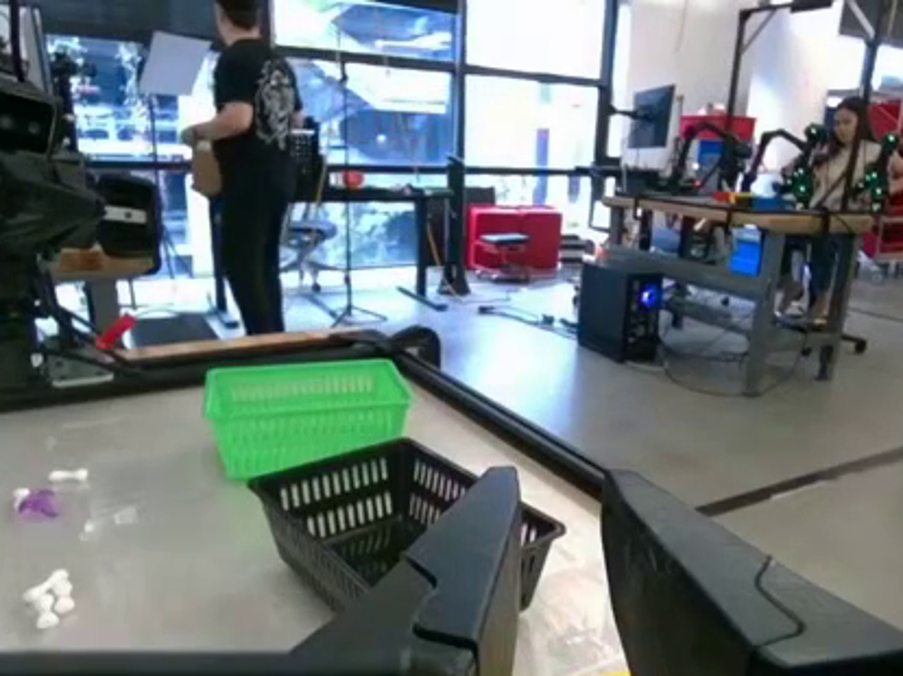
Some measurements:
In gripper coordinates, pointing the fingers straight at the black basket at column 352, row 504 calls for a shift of 11.1 centimetres left and 17.0 centimetres down.
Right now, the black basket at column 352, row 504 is 35.8 centimetres from the gripper tips.
